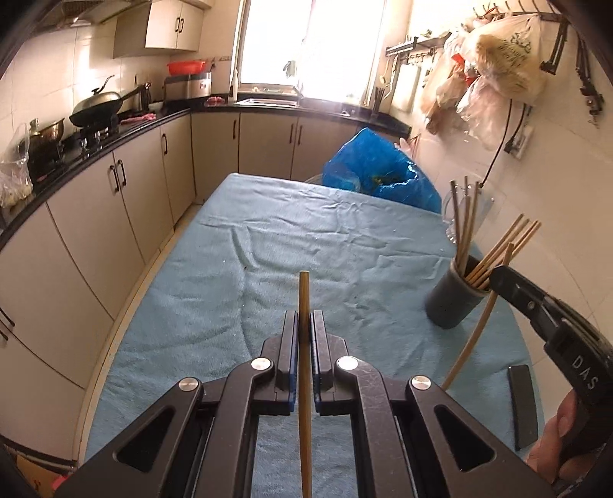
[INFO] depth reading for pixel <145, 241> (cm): 108.4
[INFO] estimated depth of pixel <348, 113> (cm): 140.4
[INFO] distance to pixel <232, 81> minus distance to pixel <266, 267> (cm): 98.2
